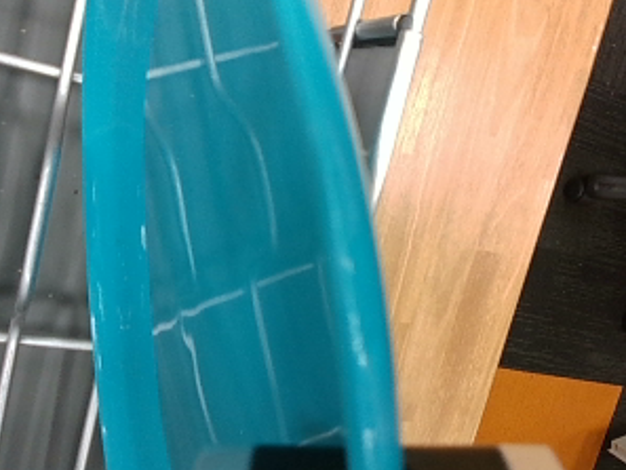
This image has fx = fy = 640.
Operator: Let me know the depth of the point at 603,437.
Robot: 151.4 centimetres.
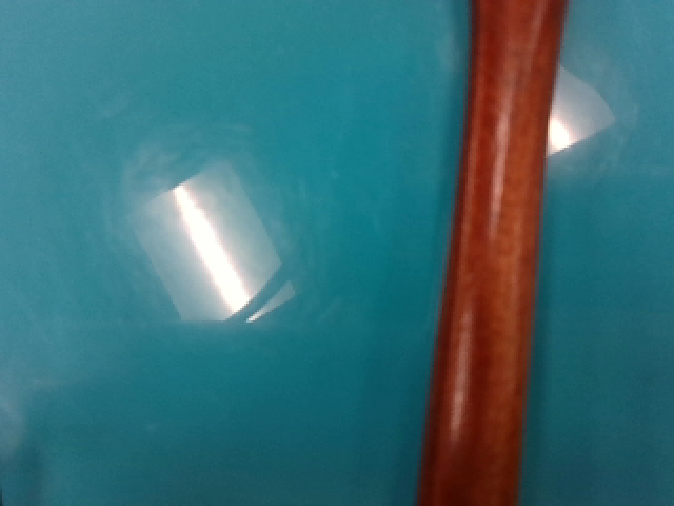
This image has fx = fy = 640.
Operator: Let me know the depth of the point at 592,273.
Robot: 6.9 centimetres.
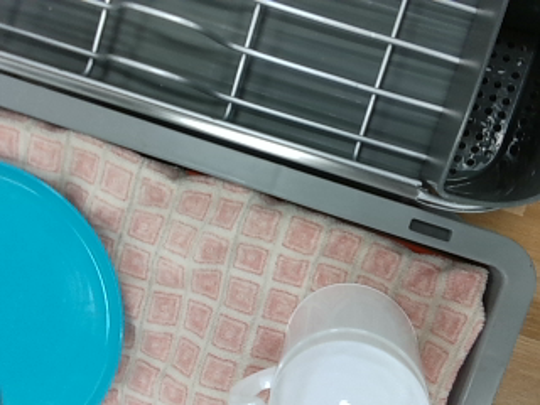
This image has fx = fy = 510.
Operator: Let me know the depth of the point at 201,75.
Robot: 34.3 centimetres.
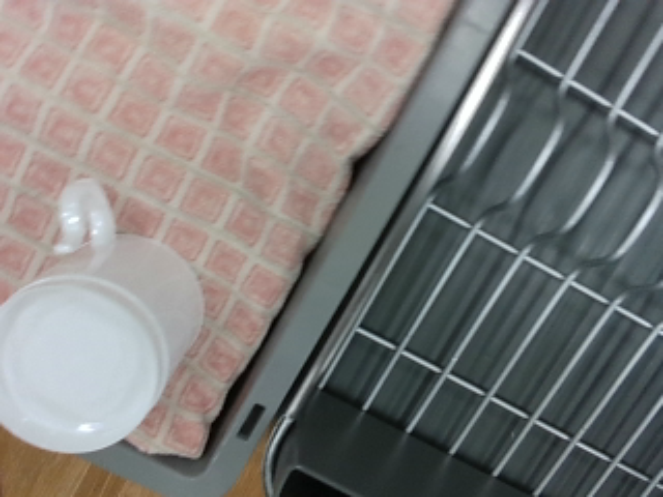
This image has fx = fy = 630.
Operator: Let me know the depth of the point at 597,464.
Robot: 40.1 centimetres.
